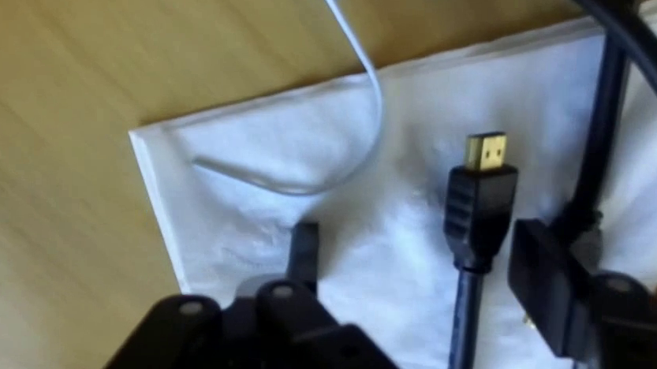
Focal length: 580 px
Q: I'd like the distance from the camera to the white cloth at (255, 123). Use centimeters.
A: It's roughly 15.2cm from the lens.
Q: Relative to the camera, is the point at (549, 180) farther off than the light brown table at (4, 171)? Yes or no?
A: yes
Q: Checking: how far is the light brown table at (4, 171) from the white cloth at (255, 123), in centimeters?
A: approx 6.4cm
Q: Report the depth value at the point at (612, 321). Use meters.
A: It's 0.106m away.
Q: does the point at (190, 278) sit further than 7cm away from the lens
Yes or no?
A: yes
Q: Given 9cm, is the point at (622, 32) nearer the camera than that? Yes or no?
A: no
